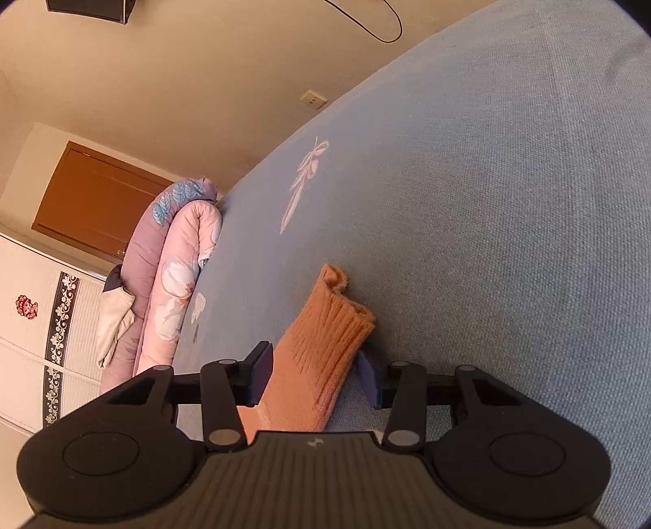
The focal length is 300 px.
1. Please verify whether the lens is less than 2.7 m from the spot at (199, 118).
yes
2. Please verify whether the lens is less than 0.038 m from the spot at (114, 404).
no
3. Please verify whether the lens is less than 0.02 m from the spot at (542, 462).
no
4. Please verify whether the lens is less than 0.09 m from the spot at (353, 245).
no
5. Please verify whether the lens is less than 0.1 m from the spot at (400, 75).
no
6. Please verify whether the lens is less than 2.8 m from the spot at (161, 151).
yes
